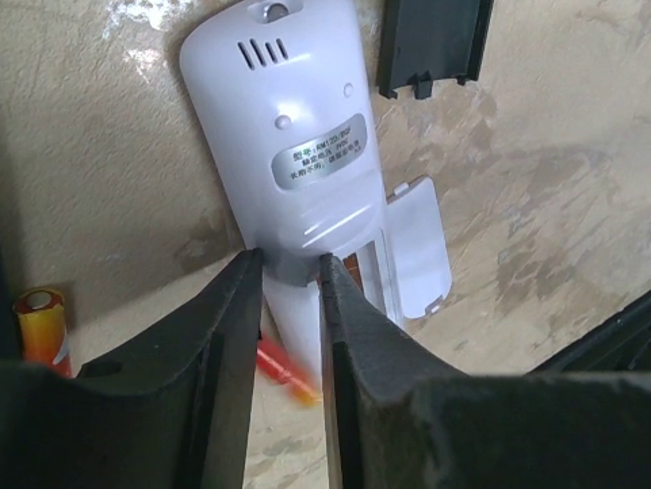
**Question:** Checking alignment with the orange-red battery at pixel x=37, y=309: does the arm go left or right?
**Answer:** left

